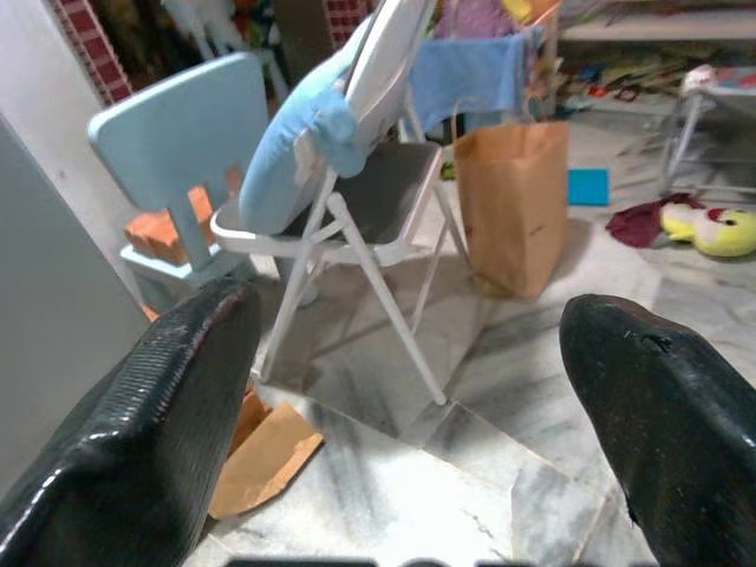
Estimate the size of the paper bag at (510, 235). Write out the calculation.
Real span ≈ 41.4 cm
Edge pixels: (510, 124), (510, 295)
Span in the image = 295 − 124 = 171 px
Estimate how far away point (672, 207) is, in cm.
123.5
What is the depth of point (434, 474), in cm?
87.7
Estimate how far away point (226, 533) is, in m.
0.865
